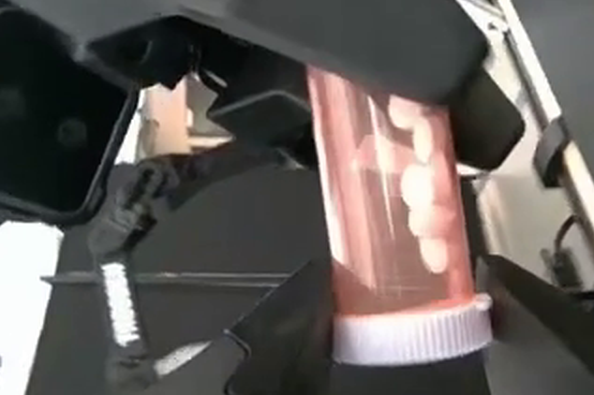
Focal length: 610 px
Quick check: width of the pink bottle? Give it in metres.
Answer:
0.021 meters
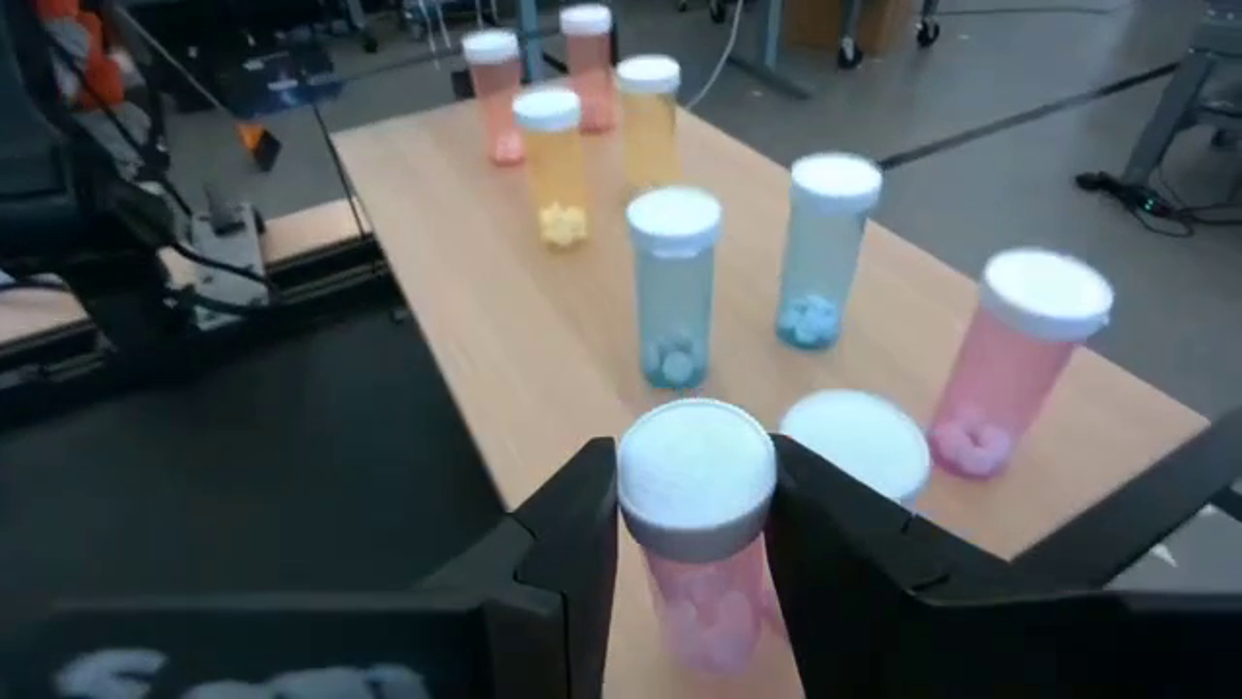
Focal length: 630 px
Quick check: width of the yellow bottle near x=546, y=107? Give it in metres.
Answer:
0.023 meters
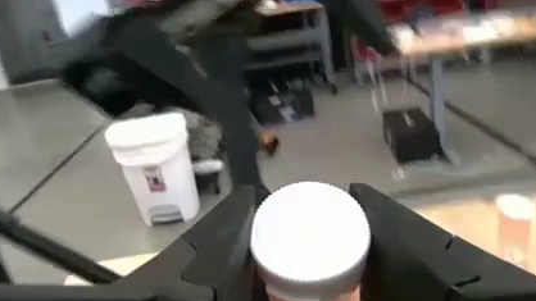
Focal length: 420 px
Quick check: width of the white cap near x=310, y=224? Give it in metres.
Answer:
0.025 meters
